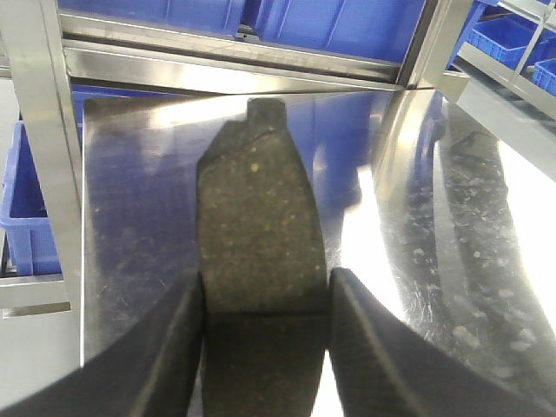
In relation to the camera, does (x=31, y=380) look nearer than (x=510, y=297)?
No

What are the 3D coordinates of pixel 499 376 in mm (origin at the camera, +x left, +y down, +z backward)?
(-190, 152, -351)

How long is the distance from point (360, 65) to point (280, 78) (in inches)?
6.79

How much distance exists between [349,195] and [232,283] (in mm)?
417

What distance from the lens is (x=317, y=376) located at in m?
0.118

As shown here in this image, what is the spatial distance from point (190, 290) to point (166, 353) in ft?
0.085

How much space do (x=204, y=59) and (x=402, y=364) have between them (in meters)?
0.624

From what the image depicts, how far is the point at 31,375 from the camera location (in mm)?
1110

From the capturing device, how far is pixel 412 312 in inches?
15.25

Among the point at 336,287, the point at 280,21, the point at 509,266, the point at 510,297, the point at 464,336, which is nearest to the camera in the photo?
the point at 336,287

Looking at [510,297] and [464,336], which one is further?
[510,297]

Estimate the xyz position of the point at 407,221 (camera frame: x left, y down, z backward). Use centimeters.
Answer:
(-15.9, 3.6, -48.6)

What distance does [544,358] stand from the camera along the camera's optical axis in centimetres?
37.0

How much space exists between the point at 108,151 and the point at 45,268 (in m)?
0.474

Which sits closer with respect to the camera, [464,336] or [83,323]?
[83,323]

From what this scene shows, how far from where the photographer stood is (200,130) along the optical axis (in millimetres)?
568

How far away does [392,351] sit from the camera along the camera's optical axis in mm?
76

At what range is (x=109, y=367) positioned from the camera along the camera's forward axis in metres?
0.072

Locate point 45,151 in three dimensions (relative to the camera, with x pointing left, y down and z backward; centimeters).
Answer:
(31.3, -5.5, -61.2)

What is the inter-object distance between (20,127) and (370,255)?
870 millimetres

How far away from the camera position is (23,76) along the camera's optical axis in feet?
1.765

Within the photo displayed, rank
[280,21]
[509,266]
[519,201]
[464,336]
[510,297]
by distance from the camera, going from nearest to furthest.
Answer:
[464,336] < [510,297] < [509,266] < [519,201] < [280,21]

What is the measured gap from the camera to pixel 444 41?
0.730m
